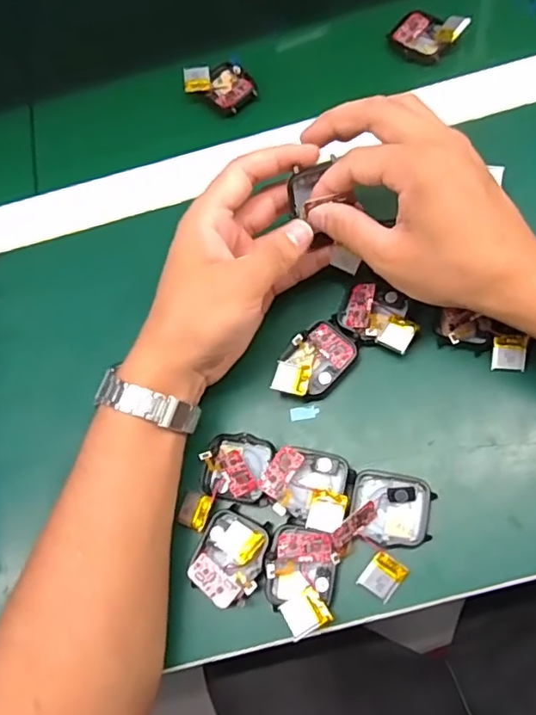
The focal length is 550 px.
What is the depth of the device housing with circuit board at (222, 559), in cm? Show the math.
Endpoints: (255, 522), (216, 607)
True size ≈ 5.2 cm
Apparent size = √((255 - 216)² + (607 - 522)²) = 94 px
Distance from the camera = focal length · true size / apparent size = 550 · 5.2 / 94 = 30.4 cm
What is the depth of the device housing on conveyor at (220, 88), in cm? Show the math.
Endpoints: (183, 87), (257, 88)
True size ≈ 5.7 cm
Apparent size = √((257 - 183)² + (88 - 87)²) = 74 px
Distance from the camera = focal length · true size / apparent size = 550 · 5.7 / 74 = 42.4 cm
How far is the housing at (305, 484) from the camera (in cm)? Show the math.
Endpoints: (260, 489), (346, 489)
True size ≈ 4.9 cm
Apparent size = 346 - 260 = 86 px
Distance from the camera = focal length · true size / apparent size = 550 · 4.9 / 86 = 31.3 cm
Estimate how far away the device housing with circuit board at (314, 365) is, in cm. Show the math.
Endpoints: (338, 327), (282, 393)
True size ≈ 5.3 cm
Apparent size = √((338 - 282)² + (393 - 327)²) = 87 px
Distance from the camera = focal length · true size / apparent size = 550 · 5.3 / 87 = 33.5 cm
